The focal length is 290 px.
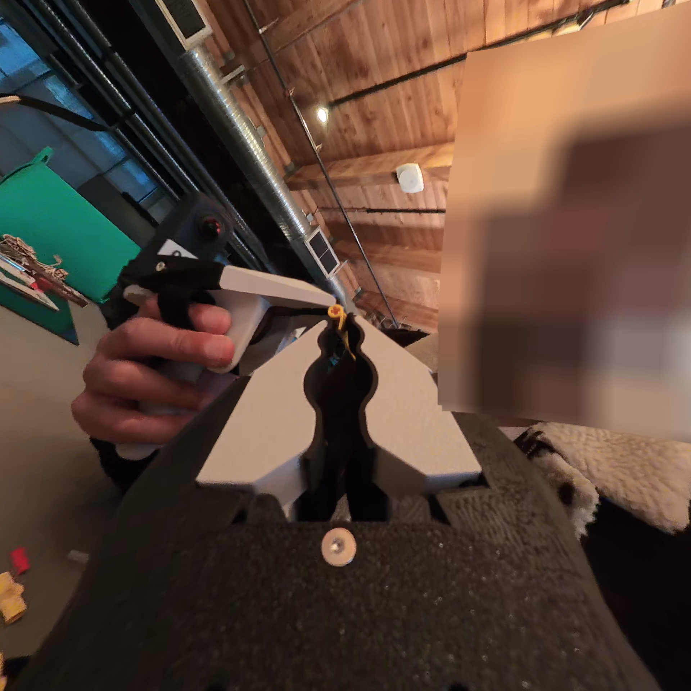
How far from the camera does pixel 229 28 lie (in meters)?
3.052

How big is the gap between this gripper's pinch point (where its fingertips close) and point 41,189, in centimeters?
132.4

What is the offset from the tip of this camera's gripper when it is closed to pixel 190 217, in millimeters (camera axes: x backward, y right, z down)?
(-73, -121, -85)

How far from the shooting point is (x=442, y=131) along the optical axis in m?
2.568

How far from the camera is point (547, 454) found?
219mm

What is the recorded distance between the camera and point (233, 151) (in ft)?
10.666

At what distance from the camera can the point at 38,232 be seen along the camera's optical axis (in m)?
0.935

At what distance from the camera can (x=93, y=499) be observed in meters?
0.248

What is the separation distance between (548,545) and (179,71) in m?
4.076

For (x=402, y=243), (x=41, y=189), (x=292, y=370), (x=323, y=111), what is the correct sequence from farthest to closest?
(x=402, y=243) → (x=323, y=111) → (x=41, y=189) → (x=292, y=370)

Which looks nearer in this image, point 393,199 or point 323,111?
point 323,111

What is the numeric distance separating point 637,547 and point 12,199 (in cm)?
151.1

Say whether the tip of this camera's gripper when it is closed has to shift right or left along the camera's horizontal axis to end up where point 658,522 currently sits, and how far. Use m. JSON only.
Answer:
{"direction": "right", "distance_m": 0.197}

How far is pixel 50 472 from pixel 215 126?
3.895 m

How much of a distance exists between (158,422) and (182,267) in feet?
0.314

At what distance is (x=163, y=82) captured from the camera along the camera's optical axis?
3.935 metres

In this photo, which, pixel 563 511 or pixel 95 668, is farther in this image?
pixel 563 511

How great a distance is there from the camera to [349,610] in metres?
0.043

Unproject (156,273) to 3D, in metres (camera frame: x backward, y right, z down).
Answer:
(-0.162, -0.105, -0.040)

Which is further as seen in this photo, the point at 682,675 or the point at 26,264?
the point at 26,264

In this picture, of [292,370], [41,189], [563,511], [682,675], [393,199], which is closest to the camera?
[563,511]

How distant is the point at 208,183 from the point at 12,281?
194.34 inches

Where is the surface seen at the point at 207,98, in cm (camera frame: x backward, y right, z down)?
(-281.9, -134.2, -240.3)

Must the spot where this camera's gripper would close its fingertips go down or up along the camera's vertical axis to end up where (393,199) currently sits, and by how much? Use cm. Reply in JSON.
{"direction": "up", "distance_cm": 173.2}

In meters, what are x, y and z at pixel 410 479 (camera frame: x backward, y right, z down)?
(-0.066, 0.015, 0.030)

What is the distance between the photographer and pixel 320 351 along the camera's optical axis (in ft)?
0.347

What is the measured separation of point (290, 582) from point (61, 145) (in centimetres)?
726.4
